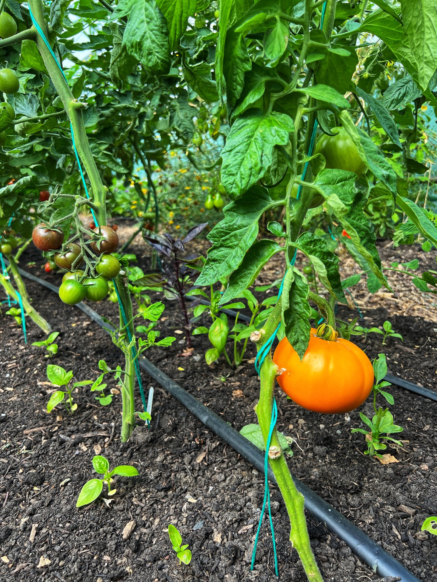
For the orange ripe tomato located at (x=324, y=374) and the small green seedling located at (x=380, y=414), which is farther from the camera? The small green seedling sits farther back.
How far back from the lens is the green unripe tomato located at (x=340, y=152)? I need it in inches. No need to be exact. Roughly 19 in from the viewpoint.
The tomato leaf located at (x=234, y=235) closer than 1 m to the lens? Yep.
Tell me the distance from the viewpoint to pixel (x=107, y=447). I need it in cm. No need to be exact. 75 cm or so.
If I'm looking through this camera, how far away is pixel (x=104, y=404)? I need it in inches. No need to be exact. 32 in.
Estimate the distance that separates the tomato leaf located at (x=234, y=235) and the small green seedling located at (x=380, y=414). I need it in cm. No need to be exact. Just about 37 cm.
